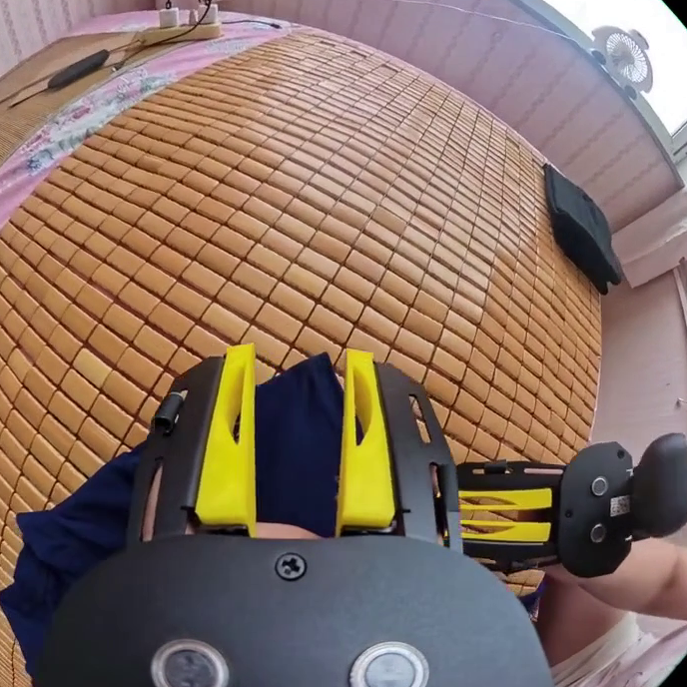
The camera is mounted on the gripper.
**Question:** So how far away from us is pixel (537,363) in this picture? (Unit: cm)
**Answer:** 32.0 cm.

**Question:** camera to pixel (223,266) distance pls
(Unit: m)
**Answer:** 0.235 m.

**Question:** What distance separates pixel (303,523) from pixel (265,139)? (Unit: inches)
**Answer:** 16.6 in.

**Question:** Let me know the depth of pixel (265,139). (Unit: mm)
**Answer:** 291 mm.

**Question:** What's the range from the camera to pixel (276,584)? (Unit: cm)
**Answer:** 4.0 cm.

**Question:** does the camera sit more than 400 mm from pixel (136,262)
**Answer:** No.

